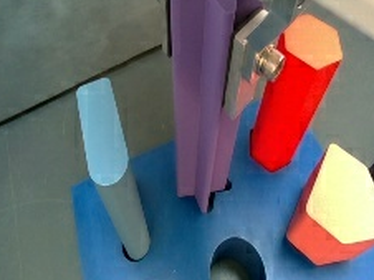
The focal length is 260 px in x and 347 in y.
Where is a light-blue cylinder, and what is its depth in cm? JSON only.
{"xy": [111, 158], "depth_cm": 13.1}
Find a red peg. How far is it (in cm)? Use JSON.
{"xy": [288, 101], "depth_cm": 18.4}
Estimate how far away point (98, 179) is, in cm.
12.6
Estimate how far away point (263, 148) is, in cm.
22.8
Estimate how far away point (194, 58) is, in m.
0.143
